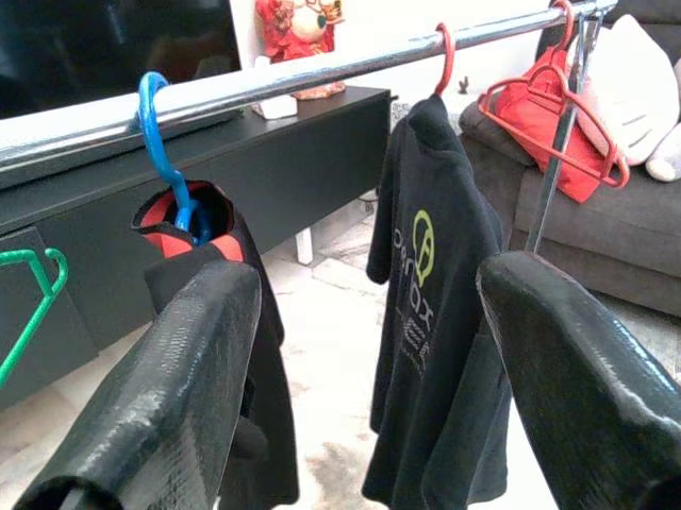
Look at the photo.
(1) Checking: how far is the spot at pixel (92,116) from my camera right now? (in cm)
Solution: 18.3 centimeters
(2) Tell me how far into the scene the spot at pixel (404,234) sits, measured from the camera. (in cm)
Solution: 48.3 centimeters
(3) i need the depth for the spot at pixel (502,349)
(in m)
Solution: 0.092 meters
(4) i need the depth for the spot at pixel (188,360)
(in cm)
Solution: 6.2 centimeters
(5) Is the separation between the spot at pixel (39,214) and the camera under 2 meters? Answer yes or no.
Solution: yes
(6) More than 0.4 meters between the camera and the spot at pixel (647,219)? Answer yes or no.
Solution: yes
